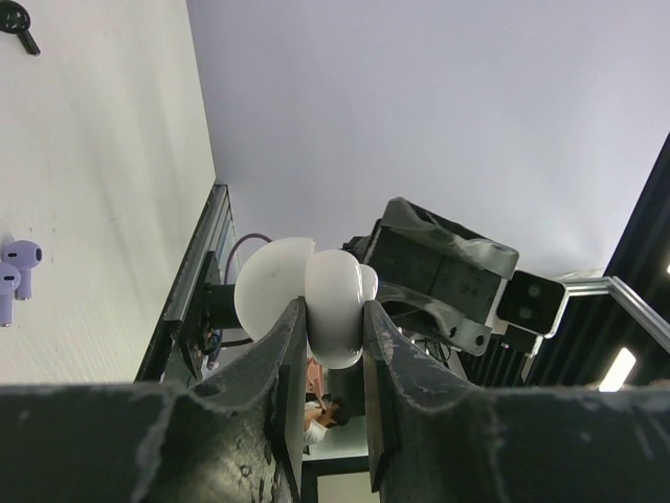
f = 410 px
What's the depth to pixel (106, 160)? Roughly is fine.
The z-distance from the camera to pixel (106, 160) is 319 mm.
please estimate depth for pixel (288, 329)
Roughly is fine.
Along the camera's viewing axis, pixel (288, 329) is 109 mm out.
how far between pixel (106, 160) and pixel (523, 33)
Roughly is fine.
distance from pixel (106, 160) to pixel (523, 33) is roughly 691 mm
